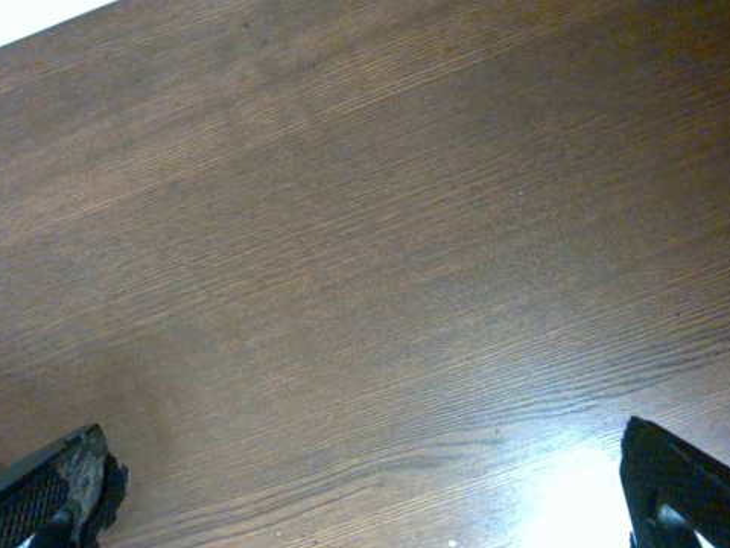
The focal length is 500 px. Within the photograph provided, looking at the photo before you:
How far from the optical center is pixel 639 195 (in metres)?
0.379

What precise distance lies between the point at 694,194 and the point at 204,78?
1.266ft

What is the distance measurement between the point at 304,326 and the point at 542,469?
8.19 inches

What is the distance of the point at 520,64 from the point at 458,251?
0.152 metres

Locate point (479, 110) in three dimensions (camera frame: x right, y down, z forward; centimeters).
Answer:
(8.8, -12.5, 38.0)

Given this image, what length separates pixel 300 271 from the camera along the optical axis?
0.376 metres

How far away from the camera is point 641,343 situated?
1.235ft

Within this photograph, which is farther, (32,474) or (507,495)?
(507,495)

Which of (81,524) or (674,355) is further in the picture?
(674,355)

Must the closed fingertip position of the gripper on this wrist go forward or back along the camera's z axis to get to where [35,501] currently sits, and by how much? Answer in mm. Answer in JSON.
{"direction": "back", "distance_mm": 24}

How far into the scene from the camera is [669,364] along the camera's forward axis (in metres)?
0.376

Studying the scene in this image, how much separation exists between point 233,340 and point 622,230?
0.307 m

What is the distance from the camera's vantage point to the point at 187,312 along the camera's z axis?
14.74 inches

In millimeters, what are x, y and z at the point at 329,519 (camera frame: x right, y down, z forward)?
(-27, 186, 372)

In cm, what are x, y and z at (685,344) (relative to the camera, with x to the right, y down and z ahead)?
(24.0, 5.3, 37.7)

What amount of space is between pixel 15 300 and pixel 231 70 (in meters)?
0.248

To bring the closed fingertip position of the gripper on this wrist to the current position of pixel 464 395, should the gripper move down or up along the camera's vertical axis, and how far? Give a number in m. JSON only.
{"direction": "down", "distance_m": 0.057}

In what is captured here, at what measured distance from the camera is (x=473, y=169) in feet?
1.241

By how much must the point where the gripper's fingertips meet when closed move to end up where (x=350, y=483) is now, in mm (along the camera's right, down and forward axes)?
(-7, 124, 278)

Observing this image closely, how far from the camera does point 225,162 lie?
37.8 cm

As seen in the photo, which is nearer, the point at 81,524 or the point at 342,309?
the point at 81,524

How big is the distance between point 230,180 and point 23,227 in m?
0.169

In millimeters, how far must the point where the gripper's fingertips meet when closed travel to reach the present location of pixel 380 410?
287

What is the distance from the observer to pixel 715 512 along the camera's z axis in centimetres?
7.1

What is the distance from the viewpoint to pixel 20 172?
0.378 metres
